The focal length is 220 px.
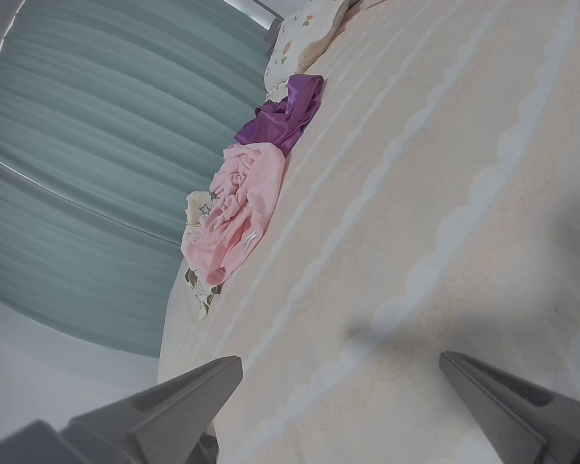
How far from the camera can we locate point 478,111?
9.2 cm

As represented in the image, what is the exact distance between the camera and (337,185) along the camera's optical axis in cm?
19.1

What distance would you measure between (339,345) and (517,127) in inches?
6.37

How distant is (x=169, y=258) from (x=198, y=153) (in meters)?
0.916

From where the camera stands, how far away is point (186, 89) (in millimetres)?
1307

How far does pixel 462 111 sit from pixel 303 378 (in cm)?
21.2

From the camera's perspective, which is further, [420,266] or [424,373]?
[420,266]

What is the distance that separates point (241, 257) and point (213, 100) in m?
1.498

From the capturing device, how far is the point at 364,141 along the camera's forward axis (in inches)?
7.21

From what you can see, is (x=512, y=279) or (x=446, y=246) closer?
(x=512, y=279)

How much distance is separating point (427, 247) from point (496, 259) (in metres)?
0.035

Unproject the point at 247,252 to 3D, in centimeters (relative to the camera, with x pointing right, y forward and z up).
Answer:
(-6.1, 31.4, -2.9)

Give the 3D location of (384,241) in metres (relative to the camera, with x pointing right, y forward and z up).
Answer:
(0.056, 0.122, -0.005)

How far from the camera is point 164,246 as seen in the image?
5.767ft

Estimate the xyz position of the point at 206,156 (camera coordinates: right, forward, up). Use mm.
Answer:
(-623, 1555, 546)

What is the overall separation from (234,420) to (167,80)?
1.777 meters

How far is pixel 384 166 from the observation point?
14.8cm

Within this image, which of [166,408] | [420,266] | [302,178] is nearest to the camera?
[166,408]

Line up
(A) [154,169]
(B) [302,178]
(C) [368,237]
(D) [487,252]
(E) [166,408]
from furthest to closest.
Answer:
(A) [154,169] → (B) [302,178] → (C) [368,237] → (D) [487,252] → (E) [166,408]

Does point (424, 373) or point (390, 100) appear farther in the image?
point (390, 100)

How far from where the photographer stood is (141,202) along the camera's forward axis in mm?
1550

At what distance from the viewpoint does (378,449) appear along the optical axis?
69mm

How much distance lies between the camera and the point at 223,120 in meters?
1.474
